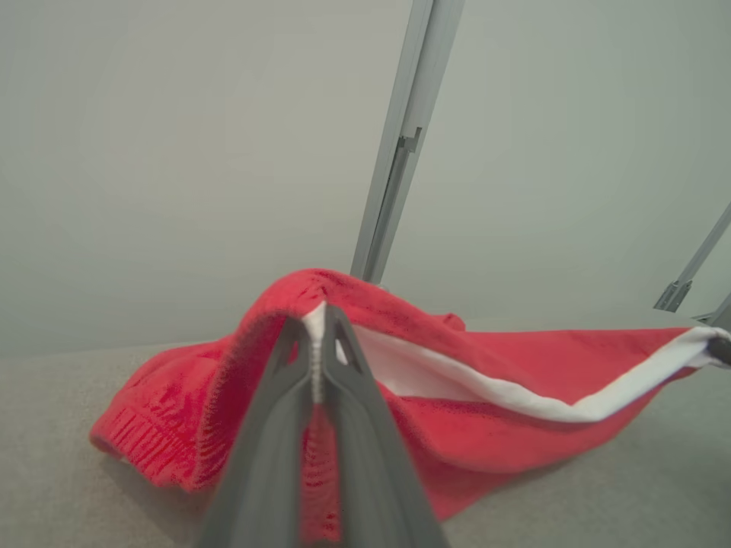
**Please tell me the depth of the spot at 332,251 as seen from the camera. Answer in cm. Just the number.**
58.4

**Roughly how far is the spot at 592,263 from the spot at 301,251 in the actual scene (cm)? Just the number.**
71.0

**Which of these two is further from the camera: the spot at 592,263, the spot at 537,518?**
spot at 592,263

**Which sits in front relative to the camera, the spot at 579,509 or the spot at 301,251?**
spot at 579,509

